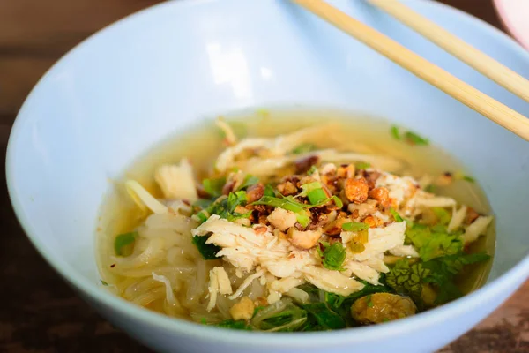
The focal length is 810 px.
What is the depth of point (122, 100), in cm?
27.9
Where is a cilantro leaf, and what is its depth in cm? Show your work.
Location: (433, 241)
Opposite edges: (406, 234), (462, 248)
Size in pixels = √((462 − 406)² + (248 − 234)²) = 58 px
Physical size ≈ 1.8 cm
Depth = focal length × physical size ÷ size in pixels = 810 × 1.8 ÷ 58 = 25.1 cm
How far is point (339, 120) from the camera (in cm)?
30.8
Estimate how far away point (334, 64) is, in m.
0.302
